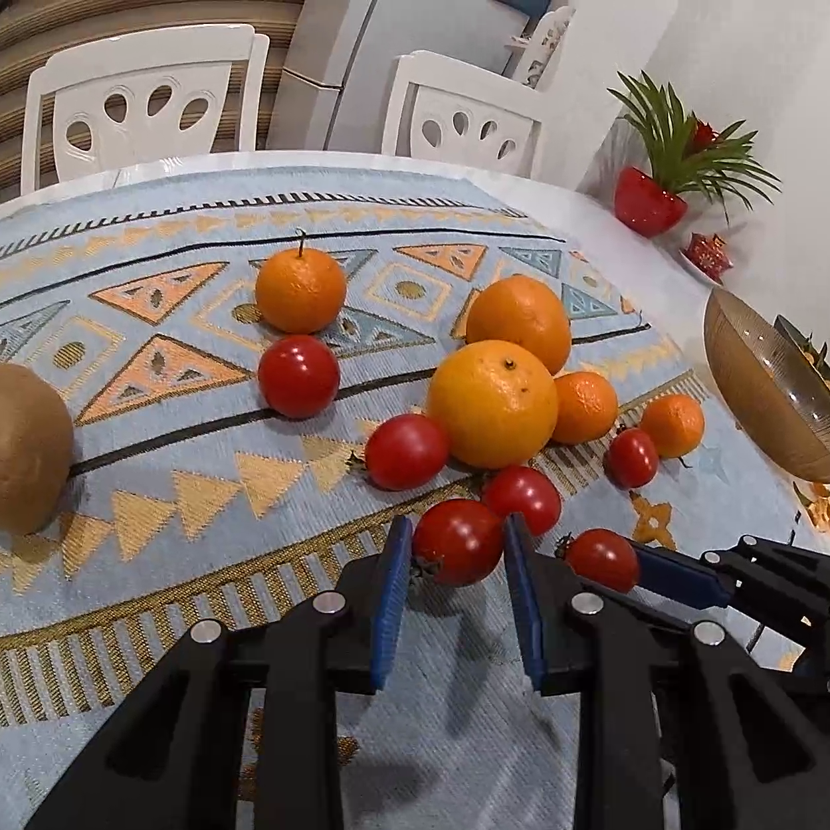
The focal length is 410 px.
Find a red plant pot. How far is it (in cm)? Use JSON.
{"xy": [645, 205], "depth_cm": 64.7}
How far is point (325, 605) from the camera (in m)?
0.08
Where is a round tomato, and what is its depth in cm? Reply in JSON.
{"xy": [456, 541], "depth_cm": 11.5}
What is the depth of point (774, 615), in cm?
11.3
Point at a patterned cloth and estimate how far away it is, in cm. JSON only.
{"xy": [198, 505], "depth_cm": 12.4}
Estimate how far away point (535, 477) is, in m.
0.16
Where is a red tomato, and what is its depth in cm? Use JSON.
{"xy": [298, 373], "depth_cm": 14.5}
